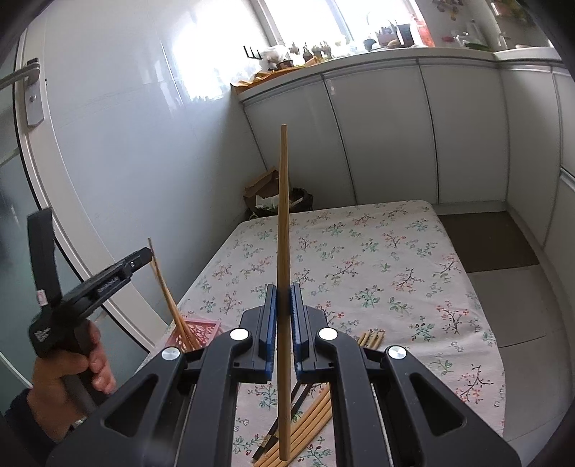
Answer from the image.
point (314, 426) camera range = 7.5 inches
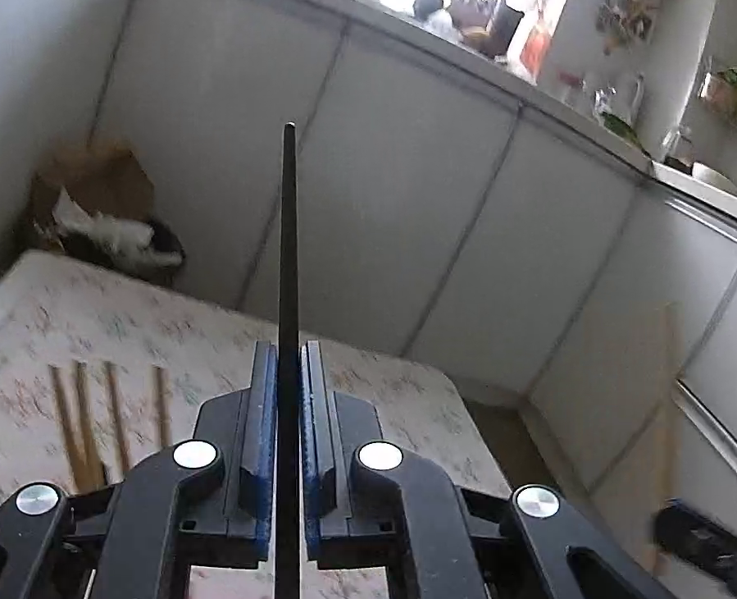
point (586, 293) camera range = 47.8 inches
